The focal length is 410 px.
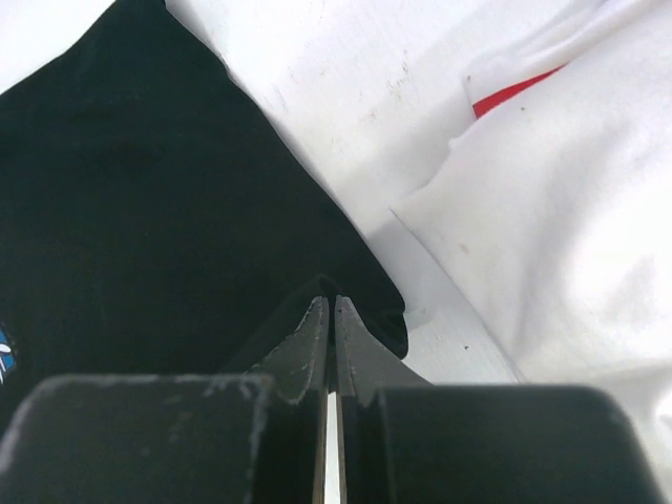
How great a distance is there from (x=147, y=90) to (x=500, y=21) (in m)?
0.227

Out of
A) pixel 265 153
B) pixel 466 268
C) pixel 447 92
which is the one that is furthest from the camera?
pixel 265 153

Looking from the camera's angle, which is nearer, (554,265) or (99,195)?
(554,265)

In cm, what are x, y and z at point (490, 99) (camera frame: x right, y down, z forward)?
(6.8, -7.0, 18.1)

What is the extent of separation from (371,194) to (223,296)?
122 mm

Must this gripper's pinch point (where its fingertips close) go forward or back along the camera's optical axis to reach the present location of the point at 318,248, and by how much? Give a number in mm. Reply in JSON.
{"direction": "forward", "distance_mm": 96}

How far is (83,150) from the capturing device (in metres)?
0.315

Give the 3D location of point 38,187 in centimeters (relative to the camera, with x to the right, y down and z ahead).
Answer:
(-25.5, -6.0, 34.6)

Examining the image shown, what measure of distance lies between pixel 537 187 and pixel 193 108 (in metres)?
0.219

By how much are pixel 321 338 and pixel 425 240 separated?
80mm

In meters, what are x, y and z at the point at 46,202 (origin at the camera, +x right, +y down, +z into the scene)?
(-0.247, -0.047, 0.345)

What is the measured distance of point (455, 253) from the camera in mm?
165

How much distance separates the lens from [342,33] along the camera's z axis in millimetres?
225

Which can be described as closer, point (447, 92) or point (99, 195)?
point (447, 92)

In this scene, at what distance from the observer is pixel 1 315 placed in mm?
411

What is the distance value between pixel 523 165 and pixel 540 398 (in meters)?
0.132

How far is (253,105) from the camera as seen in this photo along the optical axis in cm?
25.4

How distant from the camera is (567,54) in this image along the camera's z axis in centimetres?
15.4

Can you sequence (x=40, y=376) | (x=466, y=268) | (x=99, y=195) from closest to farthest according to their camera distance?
(x=466, y=268)
(x=99, y=195)
(x=40, y=376)

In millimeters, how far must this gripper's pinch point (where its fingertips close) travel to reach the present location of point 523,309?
75

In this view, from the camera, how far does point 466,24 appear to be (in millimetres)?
199

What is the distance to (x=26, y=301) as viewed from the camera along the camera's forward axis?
386 mm

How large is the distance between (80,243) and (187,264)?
0.119 meters

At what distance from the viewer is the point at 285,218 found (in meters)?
0.251

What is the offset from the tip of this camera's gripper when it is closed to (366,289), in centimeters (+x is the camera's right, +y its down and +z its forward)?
(1.8, 0.1, 8.6)

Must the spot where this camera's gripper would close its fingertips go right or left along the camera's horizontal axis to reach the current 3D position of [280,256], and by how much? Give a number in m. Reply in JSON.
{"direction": "left", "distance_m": 0.034}

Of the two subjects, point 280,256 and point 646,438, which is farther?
point 280,256
